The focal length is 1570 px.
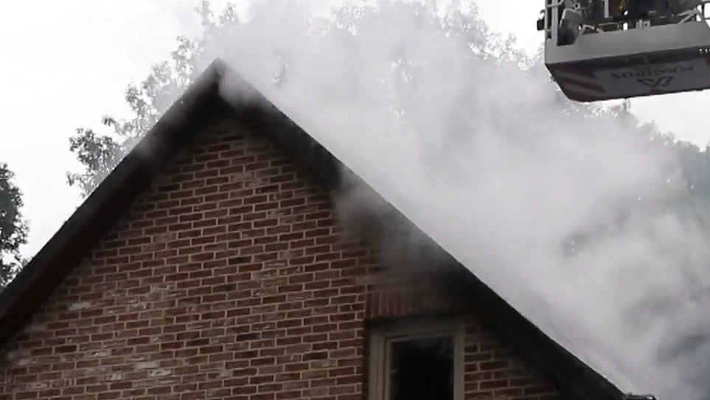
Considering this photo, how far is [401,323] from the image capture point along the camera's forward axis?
9.21 metres

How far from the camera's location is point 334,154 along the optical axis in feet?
30.9

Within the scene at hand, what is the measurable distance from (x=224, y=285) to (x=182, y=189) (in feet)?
2.59

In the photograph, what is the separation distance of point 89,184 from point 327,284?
2445cm

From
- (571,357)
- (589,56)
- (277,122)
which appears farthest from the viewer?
(589,56)

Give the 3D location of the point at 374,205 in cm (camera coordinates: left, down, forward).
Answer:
(-12, 3, 920)

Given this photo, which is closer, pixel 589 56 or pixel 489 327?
pixel 489 327

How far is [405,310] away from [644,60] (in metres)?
3.87

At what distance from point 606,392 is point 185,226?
125 inches

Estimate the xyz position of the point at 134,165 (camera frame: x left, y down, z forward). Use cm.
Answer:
(139, -22, 999)

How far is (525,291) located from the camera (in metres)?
9.86

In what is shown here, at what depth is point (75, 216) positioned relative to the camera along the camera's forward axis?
9.84m

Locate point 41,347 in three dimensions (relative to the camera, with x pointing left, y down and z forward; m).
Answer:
(1.98, 0.93, 10.00)

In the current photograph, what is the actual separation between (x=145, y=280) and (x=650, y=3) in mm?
4569

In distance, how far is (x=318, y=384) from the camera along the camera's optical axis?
30.1 feet

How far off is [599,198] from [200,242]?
6.14 metres

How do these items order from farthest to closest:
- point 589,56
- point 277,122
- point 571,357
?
1. point 589,56
2. point 277,122
3. point 571,357

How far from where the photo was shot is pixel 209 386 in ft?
31.0

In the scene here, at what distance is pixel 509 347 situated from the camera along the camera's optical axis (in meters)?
8.65

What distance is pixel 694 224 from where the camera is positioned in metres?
20.1

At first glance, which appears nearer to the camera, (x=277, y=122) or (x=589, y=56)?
(x=277, y=122)

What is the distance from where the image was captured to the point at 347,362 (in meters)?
9.14

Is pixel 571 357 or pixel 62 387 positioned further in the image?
pixel 62 387
